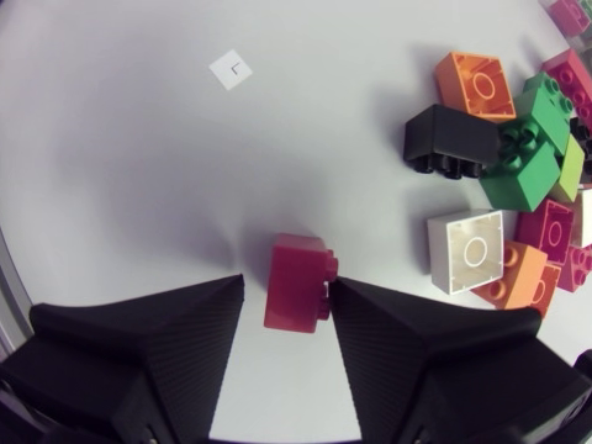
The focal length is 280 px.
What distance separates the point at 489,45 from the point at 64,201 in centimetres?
27.4

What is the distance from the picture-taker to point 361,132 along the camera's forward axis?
0.120m

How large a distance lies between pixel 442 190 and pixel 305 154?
0.224ft

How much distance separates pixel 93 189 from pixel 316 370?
156 millimetres

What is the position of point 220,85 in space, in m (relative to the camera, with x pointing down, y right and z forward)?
(-0.065, -0.036, 0.119)

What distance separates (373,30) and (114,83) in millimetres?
144

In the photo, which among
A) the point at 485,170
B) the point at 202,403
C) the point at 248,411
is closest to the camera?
the point at 202,403

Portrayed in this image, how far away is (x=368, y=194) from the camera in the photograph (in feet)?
0.404

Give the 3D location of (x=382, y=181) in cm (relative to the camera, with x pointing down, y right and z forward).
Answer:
(-1.8, 4.0, 12.2)

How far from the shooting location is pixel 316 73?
118mm

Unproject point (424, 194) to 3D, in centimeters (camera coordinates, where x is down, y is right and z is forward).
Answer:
(-1.3, 6.1, 12.3)

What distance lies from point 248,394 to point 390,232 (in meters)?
0.116

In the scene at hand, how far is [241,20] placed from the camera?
11.5 cm

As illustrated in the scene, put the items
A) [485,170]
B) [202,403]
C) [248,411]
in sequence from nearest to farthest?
[202,403], [485,170], [248,411]

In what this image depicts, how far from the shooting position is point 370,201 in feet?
0.405

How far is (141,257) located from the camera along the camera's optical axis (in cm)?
12.9

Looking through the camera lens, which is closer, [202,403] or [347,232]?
[202,403]

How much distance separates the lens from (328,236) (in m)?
0.125

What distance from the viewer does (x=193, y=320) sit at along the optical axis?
74 millimetres

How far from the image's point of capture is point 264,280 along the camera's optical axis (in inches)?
5.04

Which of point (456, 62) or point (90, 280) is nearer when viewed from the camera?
point (456, 62)

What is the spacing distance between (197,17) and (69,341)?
15.5cm

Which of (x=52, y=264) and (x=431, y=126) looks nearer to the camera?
(x=431, y=126)
